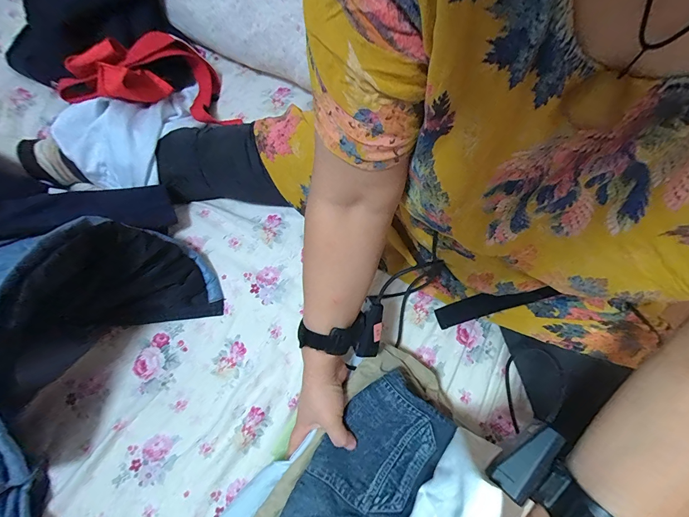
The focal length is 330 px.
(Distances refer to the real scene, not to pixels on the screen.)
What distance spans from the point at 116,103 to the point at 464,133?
54.2cm

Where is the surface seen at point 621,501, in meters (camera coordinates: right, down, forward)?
(0.198, 0.173, 0.236)

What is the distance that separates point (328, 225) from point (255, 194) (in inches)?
11.04

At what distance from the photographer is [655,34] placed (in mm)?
147

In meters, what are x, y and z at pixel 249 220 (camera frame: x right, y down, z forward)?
(-0.160, -0.063, 0.553)

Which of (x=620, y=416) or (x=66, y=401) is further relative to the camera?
(x=66, y=401)

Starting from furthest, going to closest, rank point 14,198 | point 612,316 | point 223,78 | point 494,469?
1. point 223,78
2. point 14,198
3. point 612,316
4. point 494,469

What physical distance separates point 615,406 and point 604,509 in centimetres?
7.6

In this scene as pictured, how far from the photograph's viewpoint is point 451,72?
0.187m

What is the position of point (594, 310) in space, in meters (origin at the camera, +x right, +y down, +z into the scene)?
(0.301, 0.063, 0.398)

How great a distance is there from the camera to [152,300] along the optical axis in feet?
1.608

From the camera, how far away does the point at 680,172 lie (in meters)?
0.178

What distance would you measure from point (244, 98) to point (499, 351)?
0.625 meters

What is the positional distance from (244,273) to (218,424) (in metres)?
0.223

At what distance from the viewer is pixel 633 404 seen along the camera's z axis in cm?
25.8

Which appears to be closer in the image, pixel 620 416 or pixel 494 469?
pixel 620 416

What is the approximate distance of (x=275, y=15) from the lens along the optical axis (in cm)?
52.1

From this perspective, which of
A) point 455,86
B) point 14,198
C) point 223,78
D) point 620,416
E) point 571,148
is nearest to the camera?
point 455,86

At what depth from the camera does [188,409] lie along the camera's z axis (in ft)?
1.569

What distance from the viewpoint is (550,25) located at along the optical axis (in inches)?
6.23

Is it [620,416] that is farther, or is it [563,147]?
[620,416]

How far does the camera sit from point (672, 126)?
6.51 inches

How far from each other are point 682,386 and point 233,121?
68.3cm
